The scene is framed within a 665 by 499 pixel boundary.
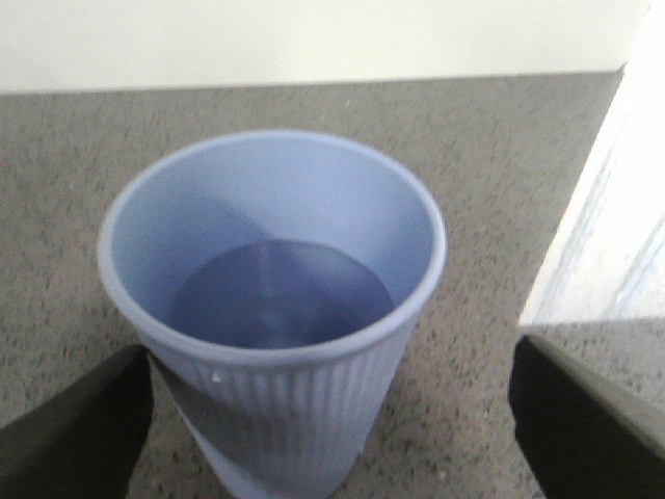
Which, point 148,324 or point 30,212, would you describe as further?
point 30,212

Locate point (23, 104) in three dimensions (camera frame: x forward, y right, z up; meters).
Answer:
(0.365, -0.223, 0.095)

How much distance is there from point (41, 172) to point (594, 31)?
0.409 meters

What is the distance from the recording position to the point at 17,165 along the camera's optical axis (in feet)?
1.049

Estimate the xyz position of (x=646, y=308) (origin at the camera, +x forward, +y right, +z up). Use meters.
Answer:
(0.251, 0.152, -0.034)

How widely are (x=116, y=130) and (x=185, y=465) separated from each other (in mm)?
240

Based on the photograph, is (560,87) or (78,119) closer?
(78,119)

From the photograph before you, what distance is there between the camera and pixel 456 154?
1.105 ft

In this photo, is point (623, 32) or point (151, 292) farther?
point (623, 32)

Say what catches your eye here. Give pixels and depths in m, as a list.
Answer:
- pale blue ribbed cup (276,313): 0.164 m

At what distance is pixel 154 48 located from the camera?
0.373 meters

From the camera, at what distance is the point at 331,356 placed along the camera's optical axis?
101 millimetres

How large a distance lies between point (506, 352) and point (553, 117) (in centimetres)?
21.2

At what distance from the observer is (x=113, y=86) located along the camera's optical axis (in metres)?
0.388

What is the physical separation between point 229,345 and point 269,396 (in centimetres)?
5.4

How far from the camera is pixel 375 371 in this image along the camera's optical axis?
0.119 metres

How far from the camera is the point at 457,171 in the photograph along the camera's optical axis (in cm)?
32.4

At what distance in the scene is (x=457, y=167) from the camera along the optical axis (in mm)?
327
